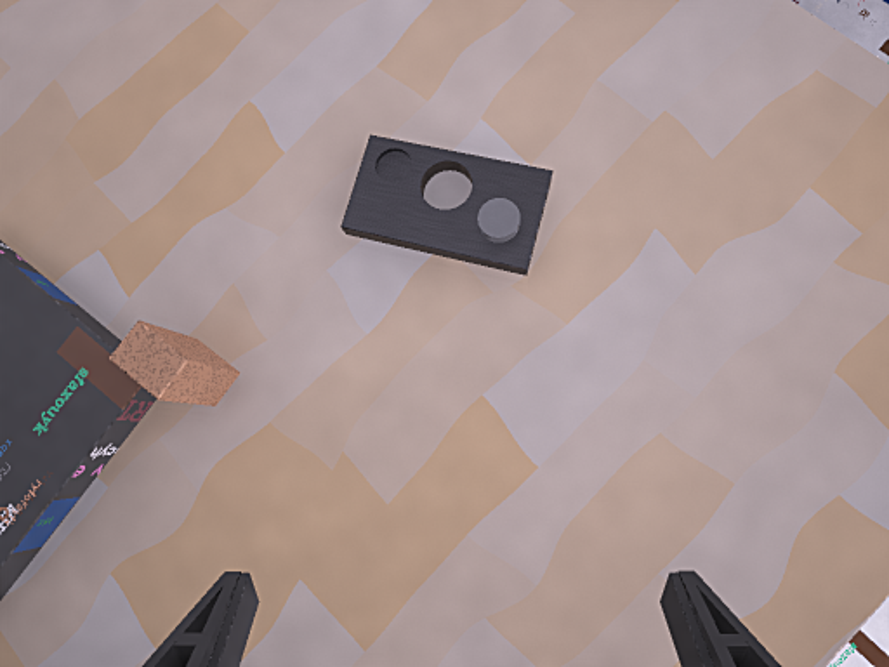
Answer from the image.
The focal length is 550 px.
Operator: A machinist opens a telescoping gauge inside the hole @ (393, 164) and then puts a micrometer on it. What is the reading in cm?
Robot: About 2.1 cm.
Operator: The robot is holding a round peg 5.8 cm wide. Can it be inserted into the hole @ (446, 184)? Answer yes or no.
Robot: No.
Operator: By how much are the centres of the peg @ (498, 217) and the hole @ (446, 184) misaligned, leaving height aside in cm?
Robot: About 3.7 cm.
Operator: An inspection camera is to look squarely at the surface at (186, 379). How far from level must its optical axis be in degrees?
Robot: About 1°.
